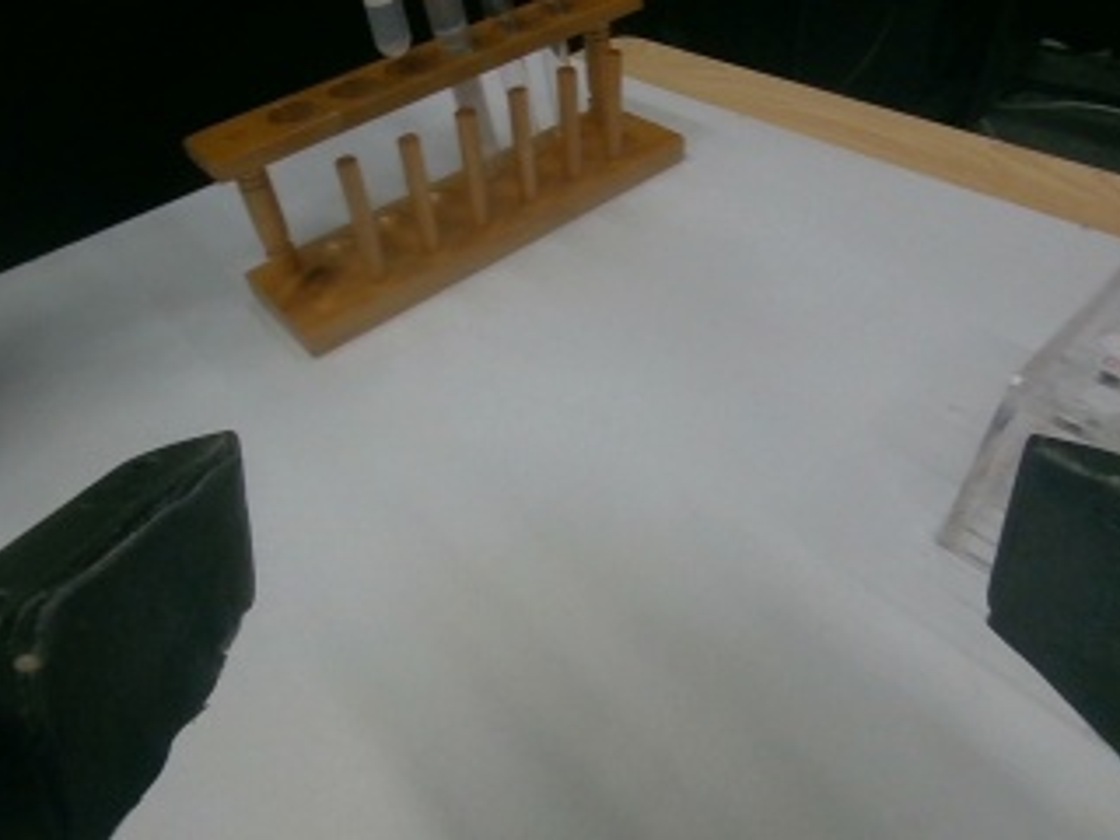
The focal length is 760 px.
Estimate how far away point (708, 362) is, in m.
0.318
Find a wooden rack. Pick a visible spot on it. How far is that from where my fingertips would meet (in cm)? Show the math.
Where the fingertips would meet: pixel (601, 463), depth ≈ 11.2 cm
Wooden rack: pixel (337, 281), depth ≈ 35.8 cm
Ahead = object depth − fingertip depth = 35.8 − 11.2 = 24.6 cm
Right of the fingertips ≈ -10.4 cm
Down from the fingertips ≈ -7.1 cm
Distance = √(ahead² + right² + down²) = √(24.6² + (-10.4)² + (-7.1)²) = 27.6 cm
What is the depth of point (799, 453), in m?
0.279
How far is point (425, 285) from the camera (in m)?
0.362
